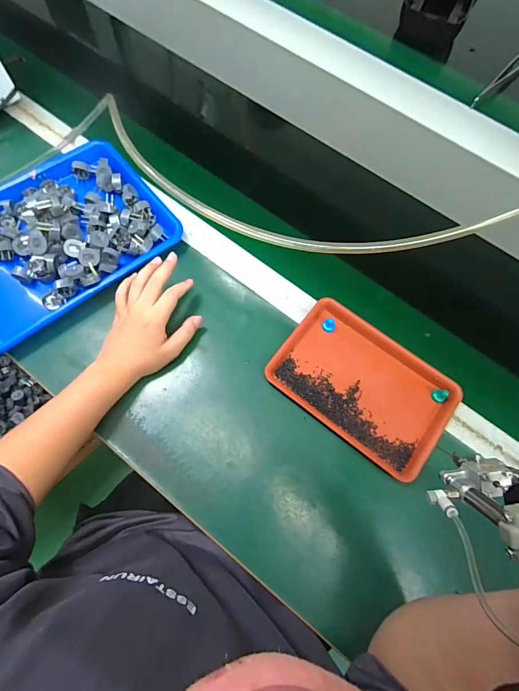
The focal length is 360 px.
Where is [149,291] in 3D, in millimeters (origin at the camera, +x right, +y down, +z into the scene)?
(-145, -71, 468)

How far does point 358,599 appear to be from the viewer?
1.416ft

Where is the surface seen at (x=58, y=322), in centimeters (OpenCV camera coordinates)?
(-30.2, -3.4, 53.2)

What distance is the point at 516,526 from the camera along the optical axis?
0.209 meters

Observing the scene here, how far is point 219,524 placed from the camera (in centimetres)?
44.5

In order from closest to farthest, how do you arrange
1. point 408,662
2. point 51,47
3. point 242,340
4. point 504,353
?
point 408,662
point 242,340
point 504,353
point 51,47

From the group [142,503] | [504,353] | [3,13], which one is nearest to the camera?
[142,503]

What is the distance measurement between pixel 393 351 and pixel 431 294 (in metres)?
0.445

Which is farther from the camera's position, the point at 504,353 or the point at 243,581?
the point at 504,353

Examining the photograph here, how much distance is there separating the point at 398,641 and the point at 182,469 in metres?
0.289

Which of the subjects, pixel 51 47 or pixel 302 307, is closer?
pixel 302 307

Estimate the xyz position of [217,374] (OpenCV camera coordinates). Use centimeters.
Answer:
(-5.9, 4.2, 50.2)

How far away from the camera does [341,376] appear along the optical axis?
507 millimetres

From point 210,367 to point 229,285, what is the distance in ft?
0.427

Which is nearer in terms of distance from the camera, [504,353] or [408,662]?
[408,662]

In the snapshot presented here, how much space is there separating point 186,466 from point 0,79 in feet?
2.338

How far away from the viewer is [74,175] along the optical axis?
1.951 feet

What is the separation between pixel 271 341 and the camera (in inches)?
20.34

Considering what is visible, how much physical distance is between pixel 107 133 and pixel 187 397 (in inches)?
18.69

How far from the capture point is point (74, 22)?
3.695ft

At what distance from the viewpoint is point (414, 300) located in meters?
0.930

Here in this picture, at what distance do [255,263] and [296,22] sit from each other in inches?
12.09

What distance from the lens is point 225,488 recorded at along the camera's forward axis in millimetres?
458
